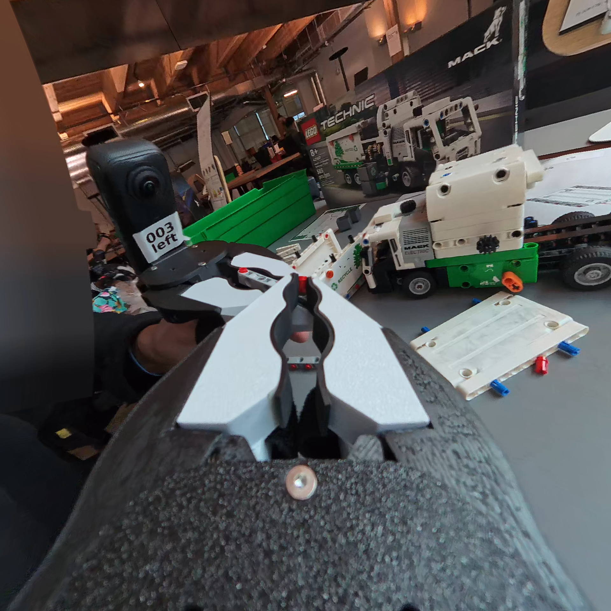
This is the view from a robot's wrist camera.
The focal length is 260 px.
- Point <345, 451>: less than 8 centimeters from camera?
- no
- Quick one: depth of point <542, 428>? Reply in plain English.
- I'd say 13.2 centimeters.
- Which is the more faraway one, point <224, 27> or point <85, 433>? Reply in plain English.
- Point <224, 27> sits farther back.
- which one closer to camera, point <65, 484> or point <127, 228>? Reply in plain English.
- Point <127, 228> is closest.
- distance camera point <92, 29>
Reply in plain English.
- Its depth is about 291.3 centimeters.
